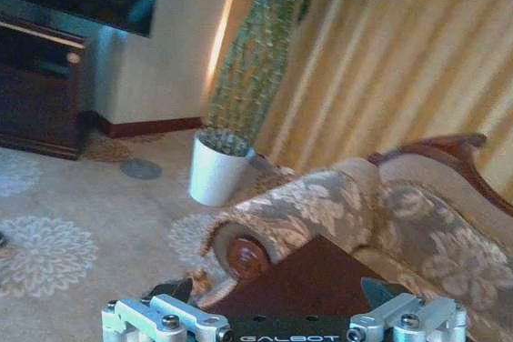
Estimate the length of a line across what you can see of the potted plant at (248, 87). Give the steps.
Actual size ≈ 29.4 cm
Endpoints: (219, 76), (273, 97)
Size in pixels = √((273 - 219)² + (97 - 76)²) = 58 px
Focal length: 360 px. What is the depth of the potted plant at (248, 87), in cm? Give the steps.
Depth = focal length · actual size / size in pixels = 360 · 29.4 / 58 = 182.5 cm
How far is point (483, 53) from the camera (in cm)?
173.9
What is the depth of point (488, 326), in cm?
119.1
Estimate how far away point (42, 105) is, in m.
1.753
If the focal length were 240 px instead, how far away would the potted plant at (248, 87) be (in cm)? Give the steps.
Depth = focal length · actual size / size in pixels = 240 · 29.4 / 58 = 121.7 cm
